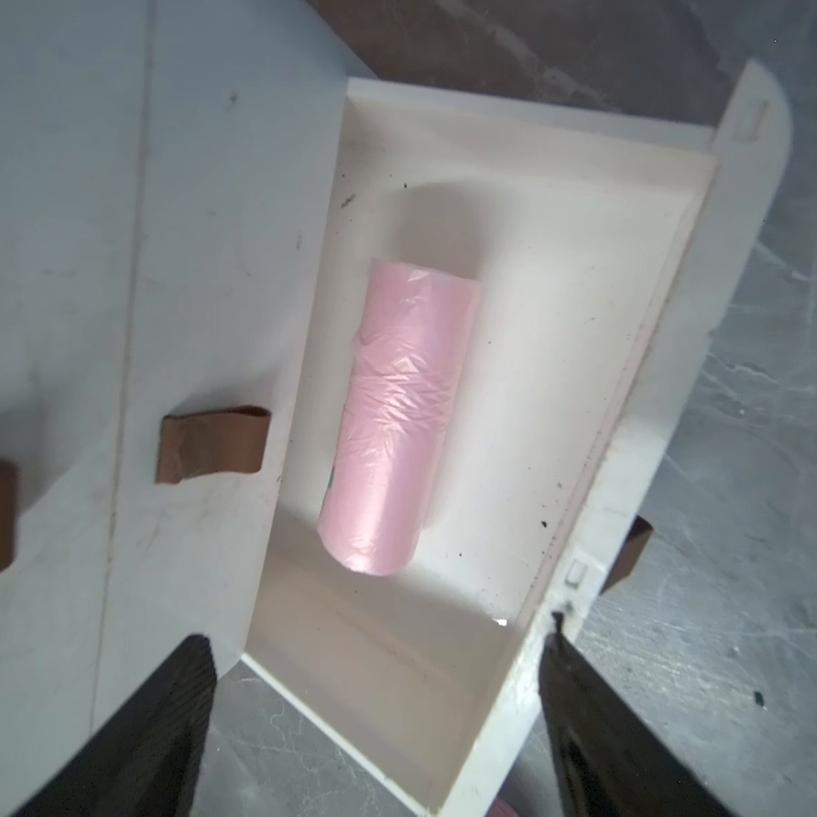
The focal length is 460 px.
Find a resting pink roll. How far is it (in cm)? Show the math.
Location: (419, 313)
Opposite edges: (360, 572), (428, 269)
Apparent span = √((428 - 360)² + (572 - 269)²) = 311 px
Actual span ≈ 12.7 cm
Depth = focal length · actual span / apparent span = 460 · 12.7 / 311 = 18.8 cm
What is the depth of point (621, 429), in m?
0.134
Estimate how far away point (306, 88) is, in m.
0.146
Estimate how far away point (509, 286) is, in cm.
21.6
